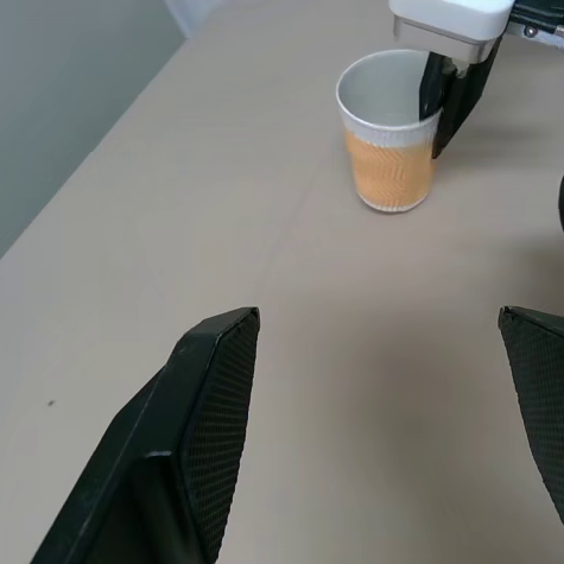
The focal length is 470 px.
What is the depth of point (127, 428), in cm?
6.3
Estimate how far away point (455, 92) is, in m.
0.27
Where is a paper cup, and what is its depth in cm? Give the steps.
Position in the image: (378, 89)
Endpoints: (377, 54), (410, 208)
Size in pixels = √((410 − 377)² + (208 − 54)²) = 157 px
True size ≈ 10.7 cm
Distance = focal length × true size ÷ size in pixels = 470 × 10.7 ÷ 157 = 32.0 cm
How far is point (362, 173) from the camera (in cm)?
32.7
